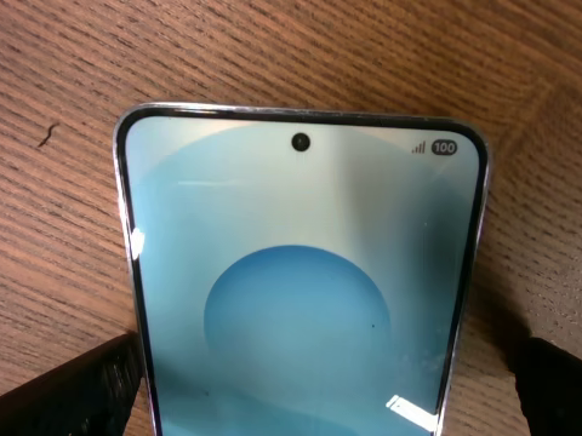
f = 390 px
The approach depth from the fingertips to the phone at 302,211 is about 0.2 in.
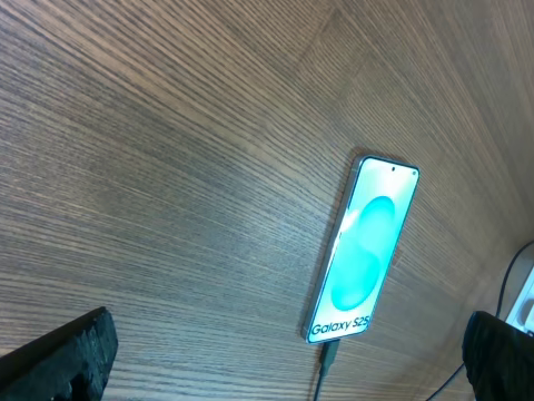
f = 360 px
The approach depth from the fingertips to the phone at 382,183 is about 6.5 in.
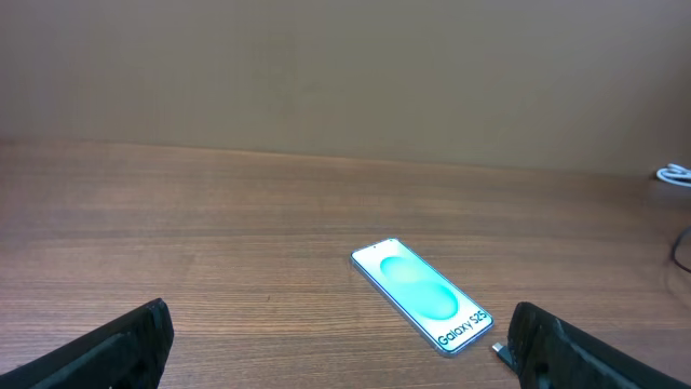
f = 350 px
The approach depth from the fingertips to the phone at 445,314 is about 6.9 in.
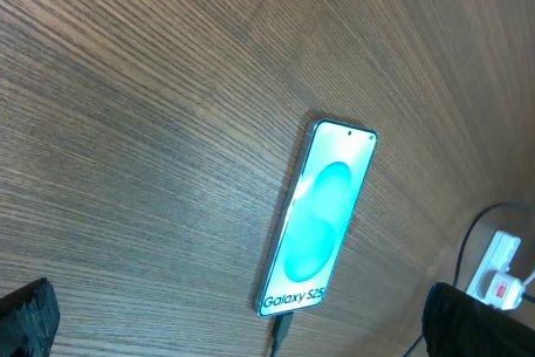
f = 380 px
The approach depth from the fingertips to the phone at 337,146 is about 6.5 in.
